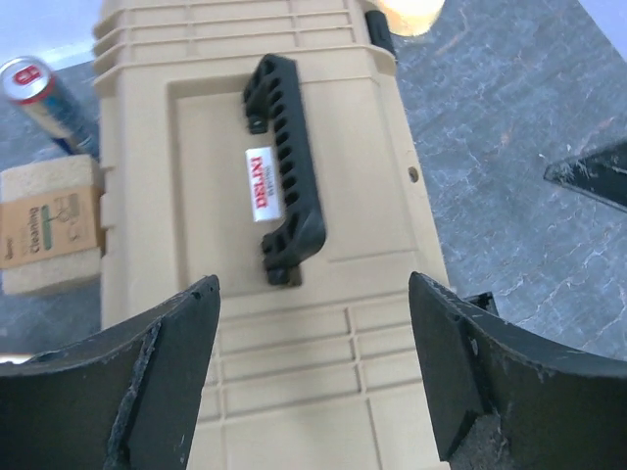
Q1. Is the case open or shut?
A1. Shut

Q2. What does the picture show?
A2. A gripper's two dark fingers are over a beige plastic case with a black handle, with a can and a small package with a brown band beside it on a grey surface.

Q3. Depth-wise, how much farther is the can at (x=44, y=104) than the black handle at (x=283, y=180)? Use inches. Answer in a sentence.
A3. With the black handle at (x=283, y=180) set to zero depth, the can at (x=44, y=104) sits at 5.5 in.

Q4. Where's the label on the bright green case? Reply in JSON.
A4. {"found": false, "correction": "The case is beige, not bright green", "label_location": "beside the handle"}

